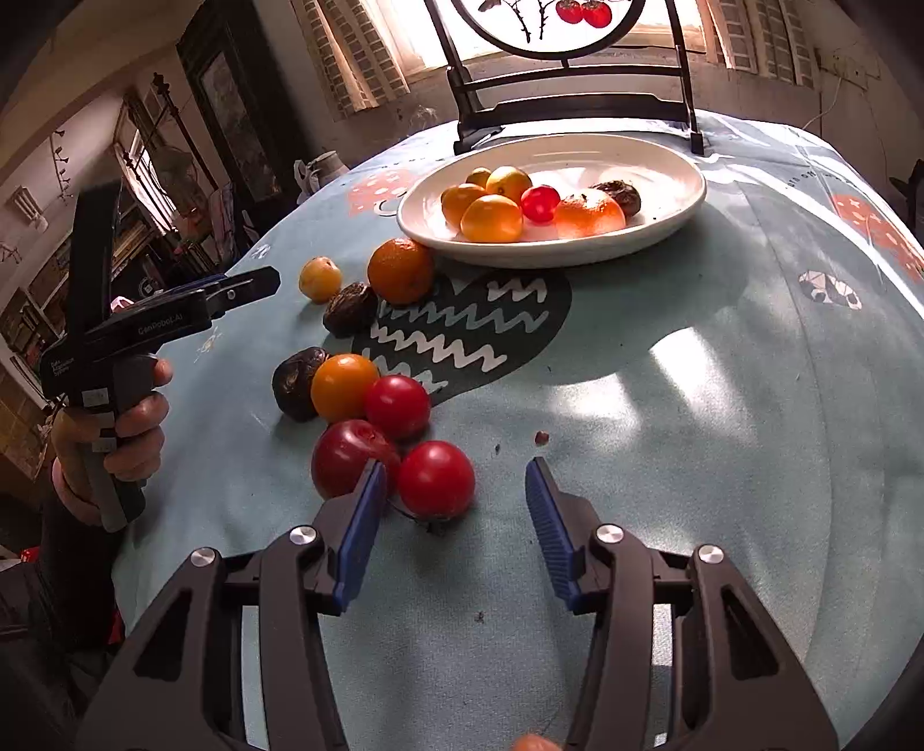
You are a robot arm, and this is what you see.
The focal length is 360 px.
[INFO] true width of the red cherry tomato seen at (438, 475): 3 centimetres
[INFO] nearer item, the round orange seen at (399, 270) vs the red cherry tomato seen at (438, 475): the red cherry tomato
